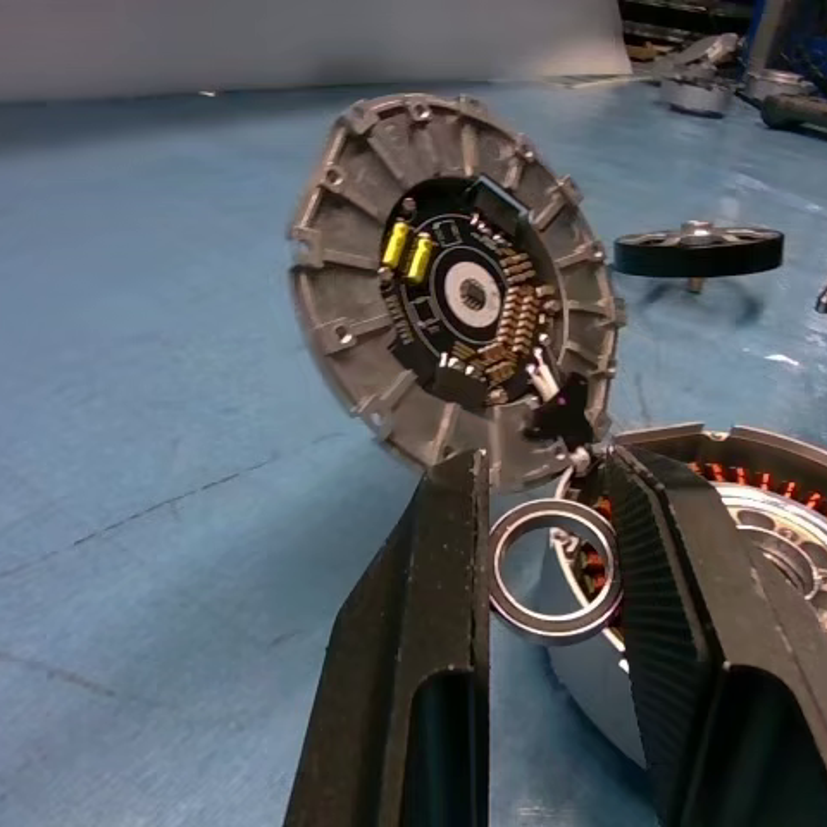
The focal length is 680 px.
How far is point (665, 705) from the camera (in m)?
0.071
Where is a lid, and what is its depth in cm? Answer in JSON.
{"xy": [450, 259], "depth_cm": 15.2}
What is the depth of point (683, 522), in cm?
7.7
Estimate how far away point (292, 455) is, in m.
0.197
